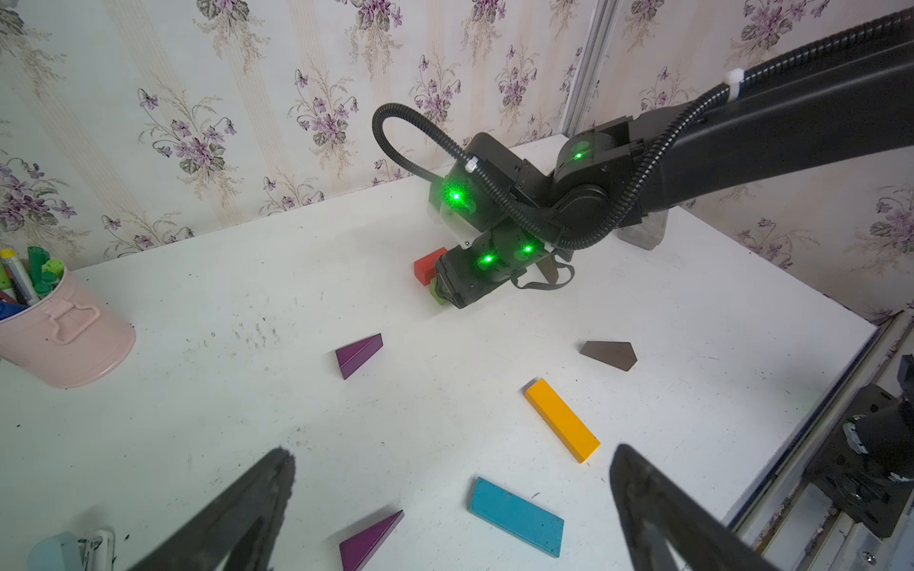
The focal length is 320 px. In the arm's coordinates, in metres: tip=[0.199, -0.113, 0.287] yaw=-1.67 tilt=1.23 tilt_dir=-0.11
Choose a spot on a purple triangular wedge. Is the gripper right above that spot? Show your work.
Purple triangular wedge: at (357, 550)
Going straight down, the gripper lands at: (439, 559)
Gap right in the image ≈ -0.073 m
Gap up in the image ≈ 0.003 m
Image right, in the arm's axes = (cos(yaw), sin(yaw)) = (cos(-1.67), sin(-1.67)) = (-0.099, -0.995)
Image up, in the arm's axes = (-sin(yaw), cos(yaw)) = (0.995, -0.099)
Move = gap right × image right + gap up × image up = -0.073 × (-0.099, -0.995) + 0.003 × (0.995, -0.099) = (0.010, 0.072) m
New position = tip + move = (0.199, -0.113) + (0.010, 0.072) = (0.209, -0.041) m
Length of the move = √(0.010² + 0.072²) = 0.073 m
Lined up (within 0.02 m)? 0.073 ≥ 0.02, so no
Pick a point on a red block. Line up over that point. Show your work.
Red block: at (423, 266)
Going straight down, the gripper lands at: (439, 559)
Gap right in the image ≈ -0.034 m
Gap up in the image ≈ 0.326 m
Image right, in the arm's axes = (cos(yaw), sin(yaw)) = (cos(-1.67), sin(-1.67)) = (-0.099, -0.995)
Image up, in the arm's axes = (-sin(yaw), cos(yaw)) = (0.995, -0.099)
Move = gap right × image right + gap up × image up = -0.034 × (-0.099, -0.995) + 0.326 × (0.995, -0.099) = (0.328, 0.002) m
New position = tip + move = (0.199, -0.113) + (0.328, 0.002) = (0.527, -0.111) m
Length of the move = √(0.328² + 0.002²) = 0.328 m
Lined up before moving (within 0.02 m)? 0.328 ≥ 0.02, so no
